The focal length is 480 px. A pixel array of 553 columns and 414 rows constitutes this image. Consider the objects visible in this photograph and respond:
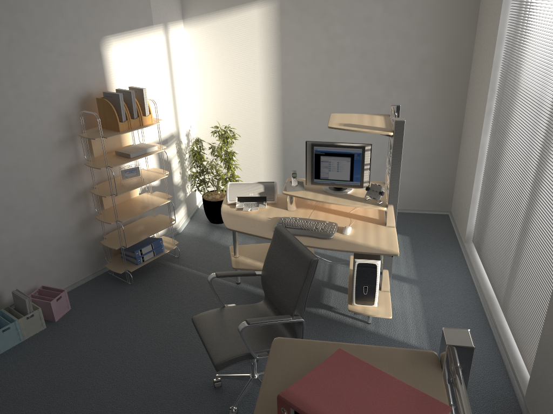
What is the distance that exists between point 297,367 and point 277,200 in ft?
9.58

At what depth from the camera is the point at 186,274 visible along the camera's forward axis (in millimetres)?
4486

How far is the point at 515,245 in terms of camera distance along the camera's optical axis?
350 centimetres

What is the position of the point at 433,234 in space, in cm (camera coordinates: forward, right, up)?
(507, 166, -29)

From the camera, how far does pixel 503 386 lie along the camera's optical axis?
10.3 feet

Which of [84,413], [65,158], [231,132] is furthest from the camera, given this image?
[231,132]

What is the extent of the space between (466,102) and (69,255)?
4.17 metres

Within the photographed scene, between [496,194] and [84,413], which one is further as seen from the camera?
[496,194]

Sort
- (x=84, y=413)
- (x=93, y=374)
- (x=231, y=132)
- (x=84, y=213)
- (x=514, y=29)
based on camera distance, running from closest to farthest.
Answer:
(x=84, y=413), (x=93, y=374), (x=514, y=29), (x=84, y=213), (x=231, y=132)

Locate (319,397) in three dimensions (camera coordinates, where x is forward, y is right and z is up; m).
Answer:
(1.14, 0.10, -0.45)

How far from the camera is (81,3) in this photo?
380 cm

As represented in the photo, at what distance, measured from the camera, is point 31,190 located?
12.5 feet

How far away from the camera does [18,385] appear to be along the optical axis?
3.27 m

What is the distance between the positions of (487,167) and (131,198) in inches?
130

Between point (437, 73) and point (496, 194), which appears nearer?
point (496, 194)

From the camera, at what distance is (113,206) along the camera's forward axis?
4.05 meters

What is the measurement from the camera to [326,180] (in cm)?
388

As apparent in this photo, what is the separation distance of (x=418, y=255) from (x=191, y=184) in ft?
8.76

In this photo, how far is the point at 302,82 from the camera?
17.0 ft

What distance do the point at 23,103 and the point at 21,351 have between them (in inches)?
73.4

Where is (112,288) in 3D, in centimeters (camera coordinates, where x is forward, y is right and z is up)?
(431, -148, -73)

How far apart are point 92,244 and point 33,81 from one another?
4.97ft
